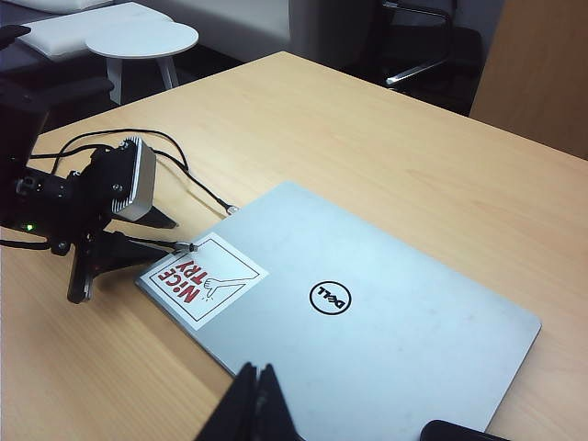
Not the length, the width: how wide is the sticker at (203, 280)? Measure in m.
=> The real-world width of the sticker at (203, 280) is close to 0.092 meters.
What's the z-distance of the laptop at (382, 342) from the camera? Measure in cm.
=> The estimated depth of the laptop at (382, 342) from the camera is 36.6 centimeters.
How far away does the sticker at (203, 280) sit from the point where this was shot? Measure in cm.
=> Relative to the camera, the sticker at (203, 280) sits at a depth of 41.3 centimeters.
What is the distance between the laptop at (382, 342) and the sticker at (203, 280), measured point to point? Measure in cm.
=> The direct distance between the laptop at (382, 342) and the sticker at (203, 280) works out to 18.0 centimeters.
